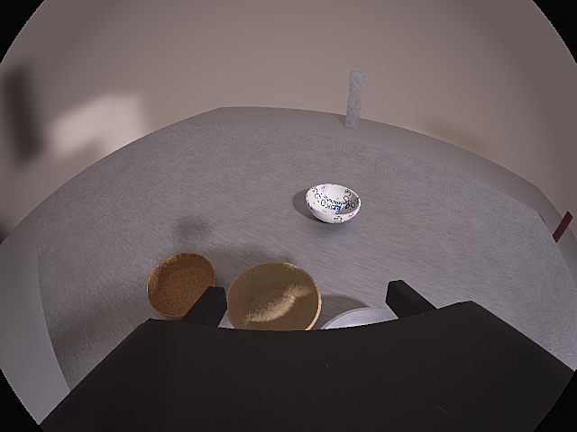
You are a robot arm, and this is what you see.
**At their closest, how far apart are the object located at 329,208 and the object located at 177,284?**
6.1 in

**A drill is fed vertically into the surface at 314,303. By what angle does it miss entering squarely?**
64 degrees

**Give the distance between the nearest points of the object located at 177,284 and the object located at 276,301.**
1.0 in

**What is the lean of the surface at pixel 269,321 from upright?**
90 degrees

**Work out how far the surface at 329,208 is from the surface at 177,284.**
10.3 in

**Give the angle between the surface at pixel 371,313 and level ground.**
80 degrees

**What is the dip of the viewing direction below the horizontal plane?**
40 degrees

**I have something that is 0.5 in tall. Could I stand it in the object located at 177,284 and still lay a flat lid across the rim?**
yes

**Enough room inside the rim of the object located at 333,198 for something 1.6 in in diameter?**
yes

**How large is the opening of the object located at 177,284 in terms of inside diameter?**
3.4 in

